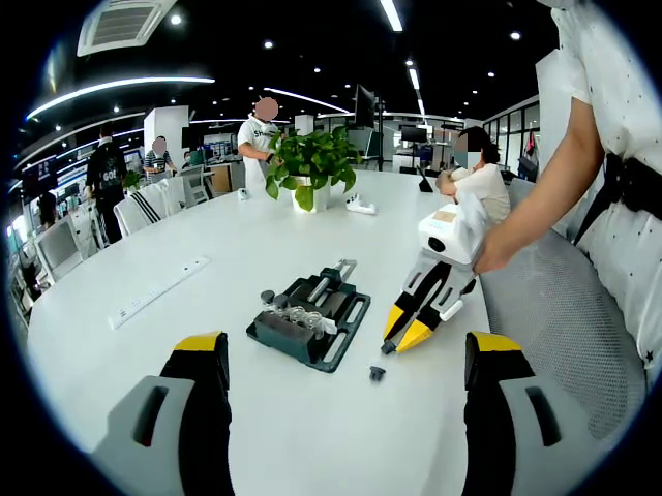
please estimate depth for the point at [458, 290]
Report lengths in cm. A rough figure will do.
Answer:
Roughly 23 cm.
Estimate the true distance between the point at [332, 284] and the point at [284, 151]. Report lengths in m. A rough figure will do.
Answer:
It comes to 0.54 m.
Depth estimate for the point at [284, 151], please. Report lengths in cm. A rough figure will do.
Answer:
Around 68 cm.
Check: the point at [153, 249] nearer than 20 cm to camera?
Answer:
Nope
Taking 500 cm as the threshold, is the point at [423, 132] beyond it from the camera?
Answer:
Nope
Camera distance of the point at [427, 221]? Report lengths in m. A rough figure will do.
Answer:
The camera is 0.24 m from the point at [427, 221].
